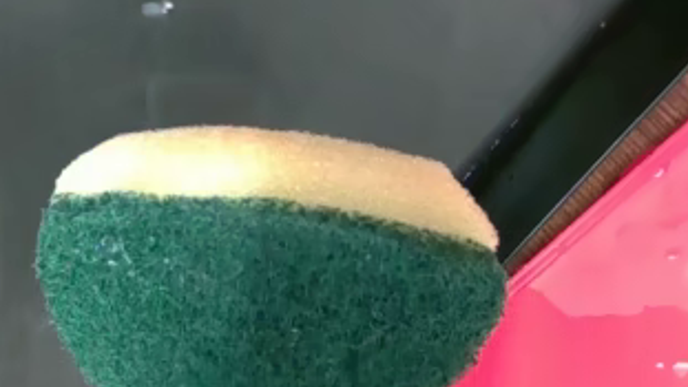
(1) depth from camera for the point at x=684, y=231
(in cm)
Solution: ~23.3 centimetres.
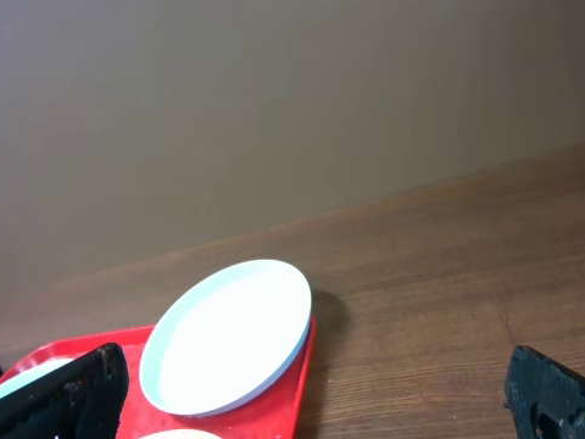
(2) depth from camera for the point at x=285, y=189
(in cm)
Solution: ~62.6 centimetres.
